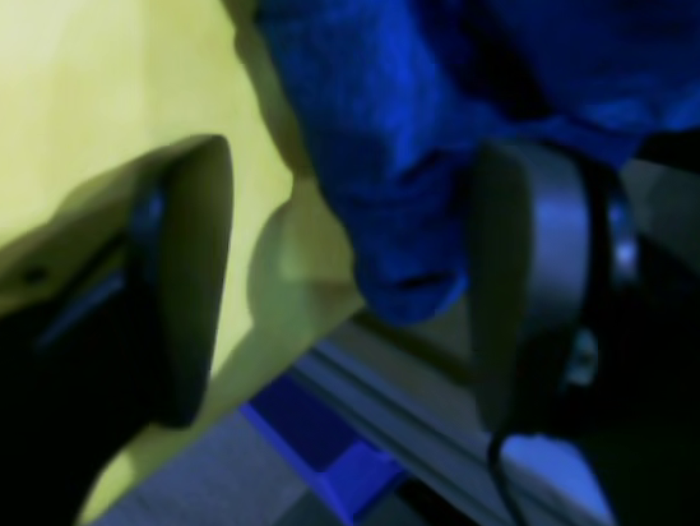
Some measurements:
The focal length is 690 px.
- is the point at <301, 197> nearer to camera compared to the point at <163, 156>
= No
- Camera-to-point at <73, 190> range? [metres]
= 0.108
- What's the camera's distance to the point at <31, 70>? [metres]
= 0.098
- Estimate how far from the lens the point at <121, 118> is. [metres]
= 0.107
- From where this photo was taken, how far away is the point at <473, 10>? [metres]
= 0.109
- Give the depth of the point at <148, 153> relative to the camera. [metres]
= 0.112
